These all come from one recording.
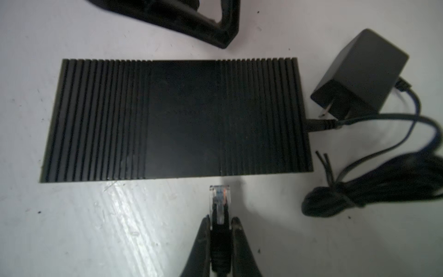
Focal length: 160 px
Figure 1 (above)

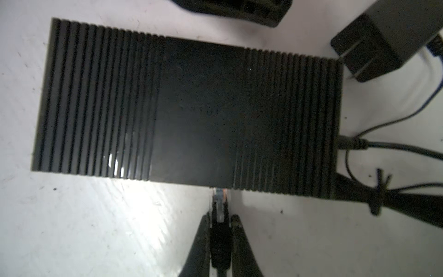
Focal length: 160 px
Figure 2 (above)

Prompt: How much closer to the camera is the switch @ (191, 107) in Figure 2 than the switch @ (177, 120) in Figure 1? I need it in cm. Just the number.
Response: 3.5

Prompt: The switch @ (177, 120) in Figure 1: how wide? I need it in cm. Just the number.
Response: 8.2

